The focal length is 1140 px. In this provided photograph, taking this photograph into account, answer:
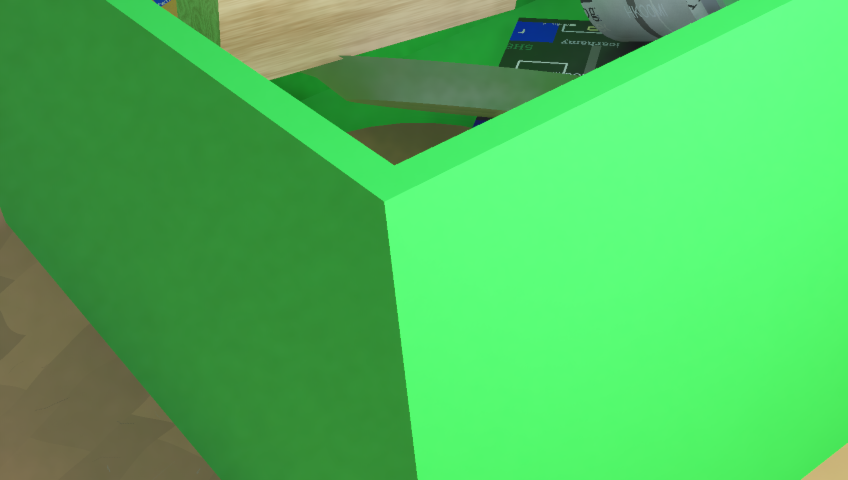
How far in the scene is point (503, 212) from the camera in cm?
26.4

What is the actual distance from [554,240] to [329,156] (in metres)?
0.062

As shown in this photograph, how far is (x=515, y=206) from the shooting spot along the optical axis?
266mm

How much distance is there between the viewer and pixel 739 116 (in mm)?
306

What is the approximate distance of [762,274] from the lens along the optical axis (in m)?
0.354

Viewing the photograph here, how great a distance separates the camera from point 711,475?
39.7 centimetres

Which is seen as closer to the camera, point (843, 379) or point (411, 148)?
point (843, 379)

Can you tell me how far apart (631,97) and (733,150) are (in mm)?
53

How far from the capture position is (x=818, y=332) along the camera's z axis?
0.398m

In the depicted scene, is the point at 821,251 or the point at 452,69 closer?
the point at 821,251

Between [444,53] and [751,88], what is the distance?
0.457m

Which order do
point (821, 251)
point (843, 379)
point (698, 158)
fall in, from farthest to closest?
1. point (843, 379)
2. point (821, 251)
3. point (698, 158)

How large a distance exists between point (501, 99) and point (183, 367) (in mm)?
178

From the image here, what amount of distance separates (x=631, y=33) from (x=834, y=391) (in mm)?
304

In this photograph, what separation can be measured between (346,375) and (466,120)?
0.395 metres

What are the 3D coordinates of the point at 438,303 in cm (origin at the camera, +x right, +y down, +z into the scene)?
(0.3, 1.5, 26.4)

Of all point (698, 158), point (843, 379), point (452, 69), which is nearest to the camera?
point (698, 158)

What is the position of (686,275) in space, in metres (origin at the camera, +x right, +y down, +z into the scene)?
(0.075, 0.010, 0.327)

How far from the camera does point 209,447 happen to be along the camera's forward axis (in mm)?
465

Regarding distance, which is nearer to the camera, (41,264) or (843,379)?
(843,379)

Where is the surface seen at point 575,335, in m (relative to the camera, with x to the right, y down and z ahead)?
(0.040, 0.026, 0.305)

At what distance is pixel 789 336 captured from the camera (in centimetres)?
38.5

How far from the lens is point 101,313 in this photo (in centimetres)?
52.7
